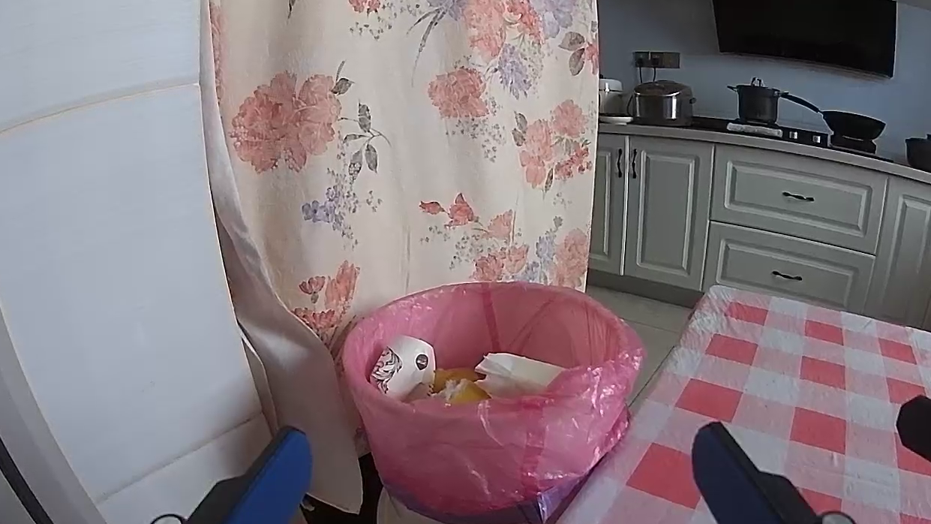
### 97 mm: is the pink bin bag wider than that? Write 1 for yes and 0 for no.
1

